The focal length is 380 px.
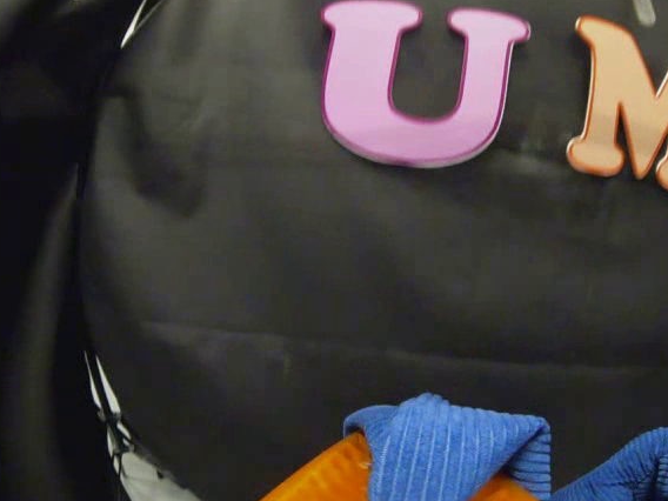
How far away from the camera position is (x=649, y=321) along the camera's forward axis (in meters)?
0.450

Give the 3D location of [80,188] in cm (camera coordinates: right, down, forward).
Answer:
(-39.6, -10.5, 47.7)

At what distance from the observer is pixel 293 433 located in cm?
53.5

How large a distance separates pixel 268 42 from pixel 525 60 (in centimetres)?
37.0

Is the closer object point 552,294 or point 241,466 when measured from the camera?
point 552,294

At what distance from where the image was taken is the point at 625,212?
447mm

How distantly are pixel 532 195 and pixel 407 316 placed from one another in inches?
10.33

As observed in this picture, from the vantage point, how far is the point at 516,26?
415mm

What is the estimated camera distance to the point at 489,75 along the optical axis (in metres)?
0.439

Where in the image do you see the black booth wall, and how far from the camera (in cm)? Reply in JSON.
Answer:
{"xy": [349, 294], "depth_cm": 50.7}

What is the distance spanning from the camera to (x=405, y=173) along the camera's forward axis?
18.86 inches

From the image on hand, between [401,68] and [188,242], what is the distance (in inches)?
15.75

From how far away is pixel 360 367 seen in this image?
0.516 metres

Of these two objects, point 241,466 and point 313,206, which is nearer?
point 313,206

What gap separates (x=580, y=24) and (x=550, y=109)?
189 millimetres

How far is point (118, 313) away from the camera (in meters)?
0.507

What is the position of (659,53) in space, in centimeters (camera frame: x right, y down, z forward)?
(53.5, -39.9, 37.2)
